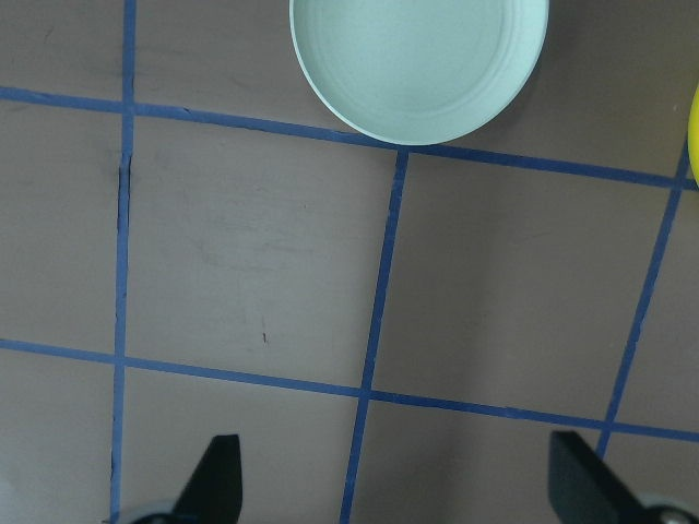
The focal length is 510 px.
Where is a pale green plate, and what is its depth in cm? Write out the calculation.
Position in the image: (413, 71)
Endpoints: (304, 72), (530, 72)
Apparent span = 530 - 304 = 226 px
Actual span: about 17.9 cm
Depth = focal length * actual span / apparent span = 510 * 17.9 / 226 = 40.4 cm
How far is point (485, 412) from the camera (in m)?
0.495
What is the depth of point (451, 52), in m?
0.417
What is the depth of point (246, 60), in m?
0.425
